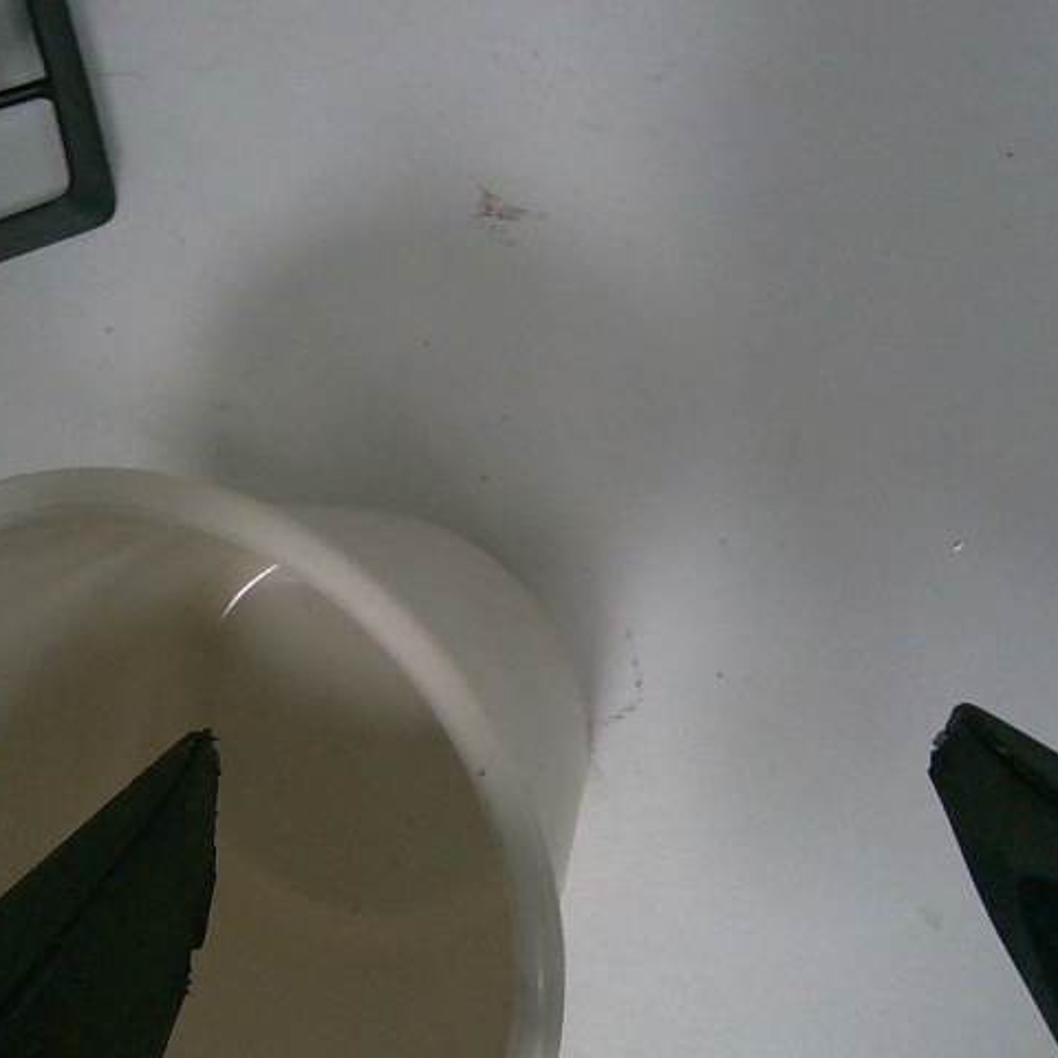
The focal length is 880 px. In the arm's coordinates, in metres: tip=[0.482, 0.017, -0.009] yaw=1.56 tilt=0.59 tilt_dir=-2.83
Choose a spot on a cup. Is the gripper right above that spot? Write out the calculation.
Cup: at (426, 640)
Spot straight below the gripper: (537, 736)
Error right in the picture ≈ -0.007 m
Error up in the picture ≈ 0.012 m
Picture right, in the arm's axes = (cos(yaw), sin(yaw)) = (cos(1.56), sin(1.56)) = (0.011, 1.000)
Picture up, in the arm's axes = (-sin(yaw), cos(yaw)) = (-1.000, 0.011)
Move = error right × picture right + error up × picture up = -0.007 × (0.011, 1.000) + 0.012 × (-1.000, 0.011) = (-0.012, -0.007) m
New position = tip + move = (0.482, 0.017) + (-0.012, -0.007) = (0.470, 0.010) m
Distance to move = √((-0.012)² + (-0.007)²) = 0.014 m
Lined up (within 0.02 m)? 0.014 < 0.02, so yes
